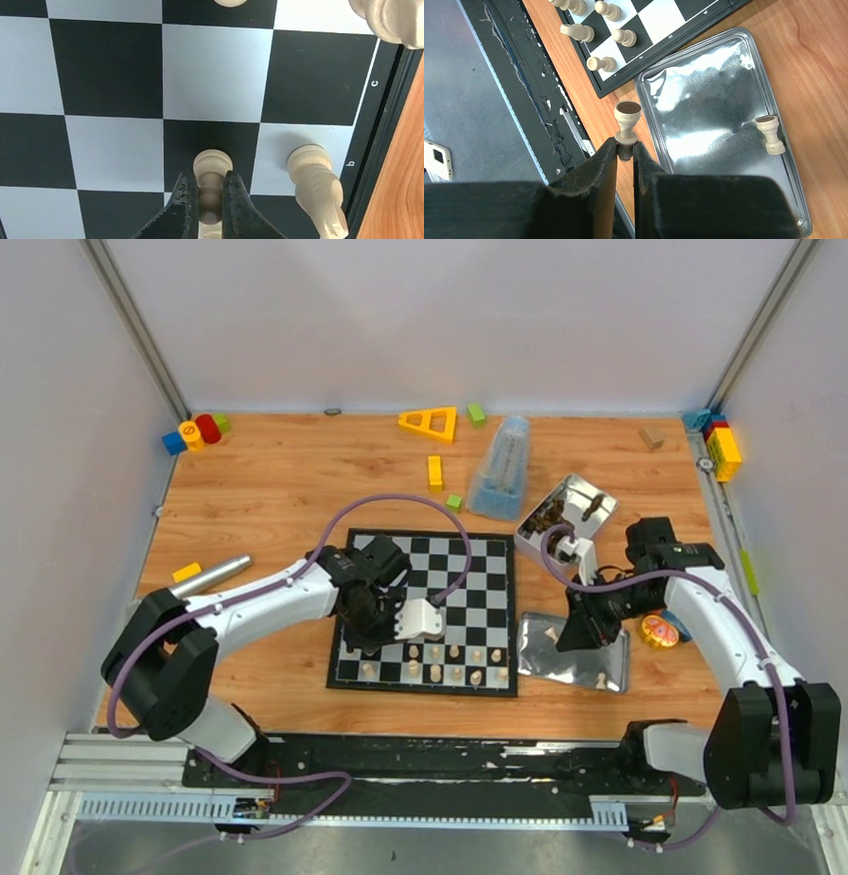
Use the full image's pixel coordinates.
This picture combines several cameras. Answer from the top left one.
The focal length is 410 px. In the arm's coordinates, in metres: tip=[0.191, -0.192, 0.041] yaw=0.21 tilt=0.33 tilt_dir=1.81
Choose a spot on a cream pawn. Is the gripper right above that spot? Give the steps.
Cream pawn: at (213, 163)
Spot straight below the gripper: (213, 160)
Offset right in the picture ≈ 0.001 m
Offset up in the picture ≈ 0.005 m
Picture right, in the arm's axes = (cos(yaw), sin(yaw)) = (cos(0.21), sin(0.21)) = (0.978, 0.208)
Picture up, in the arm's axes = (-sin(yaw), cos(yaw)) = (-0.208, 0.978)
Move = offset right * picture right + offset up * picture up = 0.001 * (0.978, 0.208) + 0.005 * (-0.208, 0.978) = (0.000, 0.005) m
New position = tip + move = (0.191, -0.192) + (0.000, 0.005) = (0.191, -0.187) m
Distance to move = sqrt(0.000^2 + 0.005^2) = 0.005 m
Lined up (within 0.02 m)? 0.005 < 0.02, so yes
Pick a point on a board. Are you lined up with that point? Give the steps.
Board: at (92, 51)
Spot straight below the gripper: (213, 160)
Offset right in the picture ≈ -0.040 m
Offset up in the picture ≈ 0.044 m
Picture right, in the arm's axes = (cos(yaw), sin(yaw)) = (cos(0.21), sin(0.21)) = (0.978, 0.208)
Picture up, in the arm's axes = (-sin(yaw), cos(yaw)) = (-0.208, 0.978)
Move = offset right * picture right + offset up * picture up = -0.040 * (0.978, 0.208) + 0.044 * (-0.208, 0.978) = (-0.048, 0.035) m
New position = tip + move = (0.191, -0.192) + (-0.048, 0.035) = (0.143, -0.157) m
Distance to move = sqrt((-0.048)^2 + 0.035^2) = 0.059 m
Lined up (within 0.02 m)? 0.059 >= 0.02, so no
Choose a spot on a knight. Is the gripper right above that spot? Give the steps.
Knight: at (316, 190)
Spot straight below the gripper: (213, 160)
Offset right in the picture ≈ 0.036 m
Offset up in the picture ≈ 0.004 m
Picture right, in the arm's axes = (cos(yaw), sin(yaw)) = (cos(0.21), sin(0.21)) = (0.978, 0.208)
Picture up, in the arm's axes = (-sin(yaw), cos(yaw)) = (-0.208, 0.978)
Move = offset right * picture right + offset up * picture up = 0.036 * (0.978, 0.208) + 0.004 * (-0.208, 0.978) = (0.034, 0.011) m
New position = tip + move = (0.191, -0.192) + (0.034, 0.011) = (0.225, -0.181) m
Distance to move = sqrt(0.034^2 + 0.011^2) = 0.036 m
Lined up (within 0.02 m)? 0.036 >= 0.02, so no
